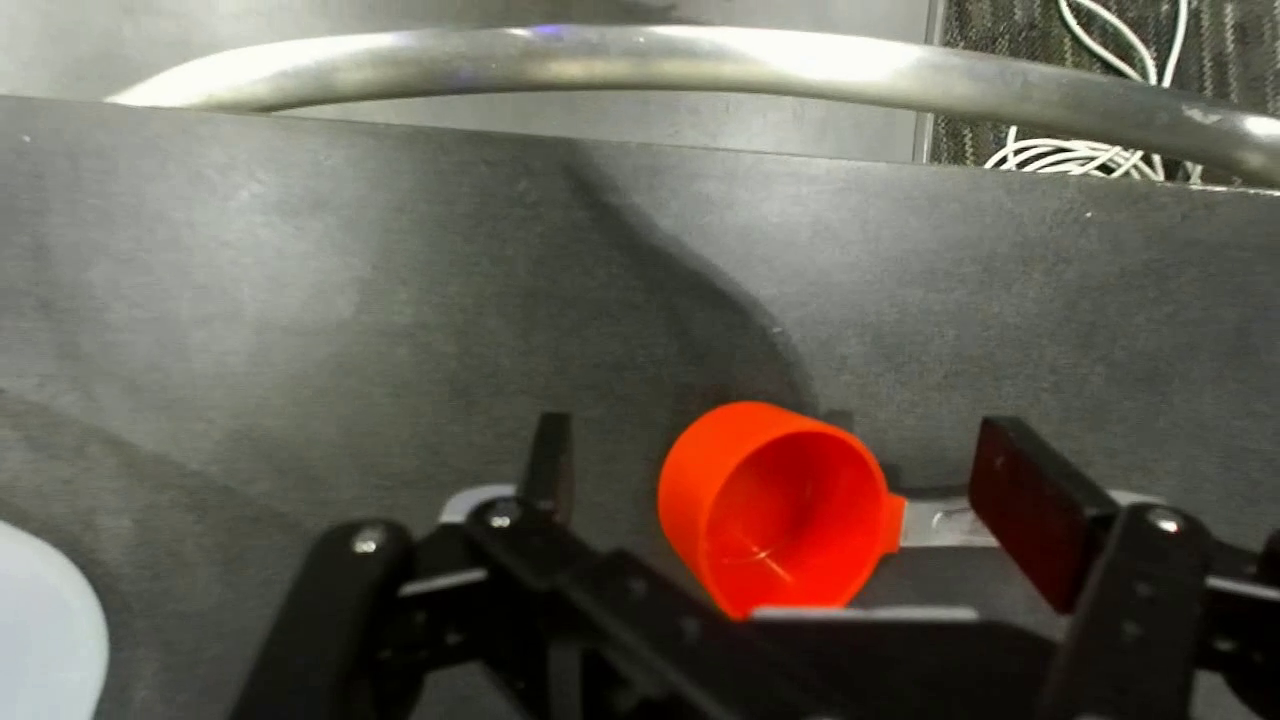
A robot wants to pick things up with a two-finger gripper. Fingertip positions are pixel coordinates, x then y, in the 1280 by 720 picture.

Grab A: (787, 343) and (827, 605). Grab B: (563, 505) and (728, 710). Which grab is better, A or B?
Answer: A

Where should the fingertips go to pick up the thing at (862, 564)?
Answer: [[771, 351], [803, 610]]

